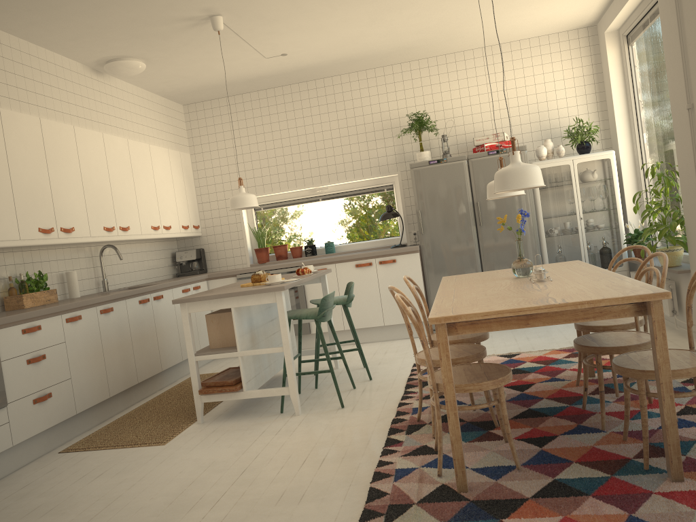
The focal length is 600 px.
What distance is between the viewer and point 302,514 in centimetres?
251

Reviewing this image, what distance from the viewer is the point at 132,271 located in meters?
6.11

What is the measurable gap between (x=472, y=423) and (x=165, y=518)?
164cm

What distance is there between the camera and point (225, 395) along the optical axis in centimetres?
406

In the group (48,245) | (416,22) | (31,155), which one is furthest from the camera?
(416,22)

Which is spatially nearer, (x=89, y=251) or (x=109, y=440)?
(x=109, y=440)

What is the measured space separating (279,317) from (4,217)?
6.46 ft

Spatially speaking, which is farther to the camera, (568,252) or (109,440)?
(568,252)

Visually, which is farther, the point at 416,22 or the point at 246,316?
the point at 416,22

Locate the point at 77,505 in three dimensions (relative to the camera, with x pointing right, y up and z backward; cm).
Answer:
(-133, -122, -296)

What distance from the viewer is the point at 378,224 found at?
684 cm

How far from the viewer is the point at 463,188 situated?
596 cm

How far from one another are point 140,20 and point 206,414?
2907mm

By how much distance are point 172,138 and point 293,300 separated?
225 cm

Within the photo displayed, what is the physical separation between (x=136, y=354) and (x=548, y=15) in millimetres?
4762

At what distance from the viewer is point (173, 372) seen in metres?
5.64

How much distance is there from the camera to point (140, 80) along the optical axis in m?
5.85

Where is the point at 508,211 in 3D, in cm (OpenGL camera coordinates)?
(157, 44, -589)

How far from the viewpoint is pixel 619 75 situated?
19.3 ft

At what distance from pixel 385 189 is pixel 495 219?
55.5 inches

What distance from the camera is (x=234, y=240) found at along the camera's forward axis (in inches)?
275

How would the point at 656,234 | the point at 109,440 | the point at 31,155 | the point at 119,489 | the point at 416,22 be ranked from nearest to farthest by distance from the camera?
1. the point at 119,489
2. the point at 109,440
3. the point at 31,155
4. the point at 416,22
5. the point at 656,234

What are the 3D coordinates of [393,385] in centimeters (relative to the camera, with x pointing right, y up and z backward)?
(33, -94, -440)
